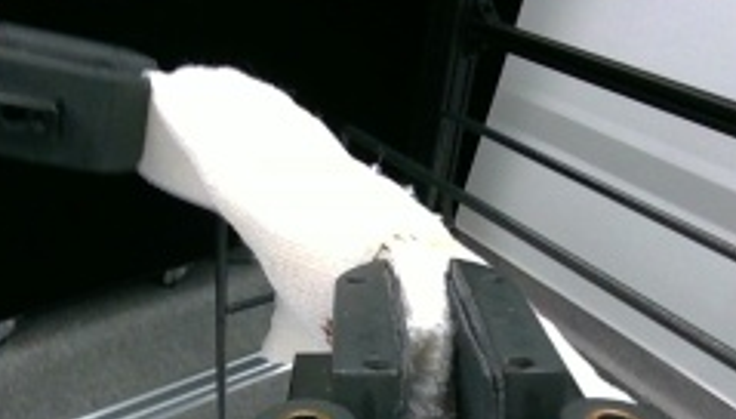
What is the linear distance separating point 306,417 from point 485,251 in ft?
5.81

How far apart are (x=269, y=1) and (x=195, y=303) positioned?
2.483 ft

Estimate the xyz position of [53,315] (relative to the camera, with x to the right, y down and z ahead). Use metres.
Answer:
(-0.743, 0.252, 1.555)

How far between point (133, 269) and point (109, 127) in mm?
1461

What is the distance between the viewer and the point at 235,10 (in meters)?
1.26

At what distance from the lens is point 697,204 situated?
1323 mm

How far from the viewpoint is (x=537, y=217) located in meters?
1.65

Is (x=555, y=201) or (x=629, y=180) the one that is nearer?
(x=629, y=180)

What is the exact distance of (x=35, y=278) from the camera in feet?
4.56

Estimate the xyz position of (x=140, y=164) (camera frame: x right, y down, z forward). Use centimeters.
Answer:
(-5.8, -1.1, 17.1)

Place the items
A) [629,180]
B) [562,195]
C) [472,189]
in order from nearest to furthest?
[629,180], [562,195], [472,189]

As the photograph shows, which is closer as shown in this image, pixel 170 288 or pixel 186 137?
pixel 186 137

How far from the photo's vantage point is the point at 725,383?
1.34m

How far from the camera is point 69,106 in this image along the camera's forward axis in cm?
15.4

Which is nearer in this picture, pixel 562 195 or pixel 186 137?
pixel 186 137

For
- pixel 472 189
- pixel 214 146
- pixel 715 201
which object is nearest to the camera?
pixel 214 146

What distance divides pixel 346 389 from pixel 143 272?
62.16 inches

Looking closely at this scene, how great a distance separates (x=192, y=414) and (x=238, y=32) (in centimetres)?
75.5

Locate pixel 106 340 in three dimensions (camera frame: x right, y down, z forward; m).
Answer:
(-0.597, 0.300, 1.498)

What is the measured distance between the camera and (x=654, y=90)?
1.03 meters

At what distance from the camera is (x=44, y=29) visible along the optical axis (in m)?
1.08

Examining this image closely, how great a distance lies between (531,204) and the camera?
1650 mm

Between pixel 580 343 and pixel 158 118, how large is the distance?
5.075ft
